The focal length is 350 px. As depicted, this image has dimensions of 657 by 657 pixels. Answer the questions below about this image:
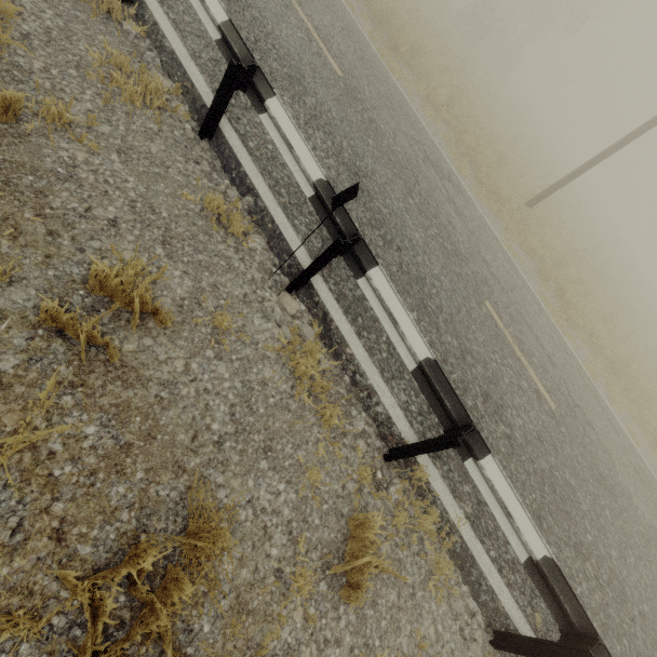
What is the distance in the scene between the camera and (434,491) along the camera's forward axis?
360cm

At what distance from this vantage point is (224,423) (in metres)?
2.68

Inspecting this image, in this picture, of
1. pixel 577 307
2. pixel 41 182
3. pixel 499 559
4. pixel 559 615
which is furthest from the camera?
pixel 577 307

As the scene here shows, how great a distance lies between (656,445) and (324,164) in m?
12.4

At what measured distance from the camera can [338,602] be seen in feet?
8.65

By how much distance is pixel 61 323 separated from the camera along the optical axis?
2.24 m

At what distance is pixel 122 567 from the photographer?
184cm

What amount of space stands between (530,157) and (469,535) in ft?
65.0

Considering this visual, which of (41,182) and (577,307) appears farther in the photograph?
(577,307)

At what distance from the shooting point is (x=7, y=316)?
2128 mm

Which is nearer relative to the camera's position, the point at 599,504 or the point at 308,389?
the point at 308,389

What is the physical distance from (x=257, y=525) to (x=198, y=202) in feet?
9.69

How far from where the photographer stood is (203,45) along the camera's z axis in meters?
4.44

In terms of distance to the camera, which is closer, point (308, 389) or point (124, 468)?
point (124, 468)

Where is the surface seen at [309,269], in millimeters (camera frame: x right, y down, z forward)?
(-188, -579, 3404)

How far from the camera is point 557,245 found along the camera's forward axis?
13614mm

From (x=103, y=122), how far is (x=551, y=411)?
738cm

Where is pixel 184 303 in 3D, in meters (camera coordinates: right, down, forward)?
(-1.22, -0.21, 2.91)

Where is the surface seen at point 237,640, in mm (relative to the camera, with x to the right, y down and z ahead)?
(-572, 1948, 2146)

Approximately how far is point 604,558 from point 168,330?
6.52m

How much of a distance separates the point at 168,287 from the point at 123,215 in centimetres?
74

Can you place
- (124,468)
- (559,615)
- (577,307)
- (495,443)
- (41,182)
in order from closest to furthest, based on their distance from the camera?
(124,468) → (41,182) → (559,615) → (495,443) → (577,307)

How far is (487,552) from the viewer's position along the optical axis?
3.66 m
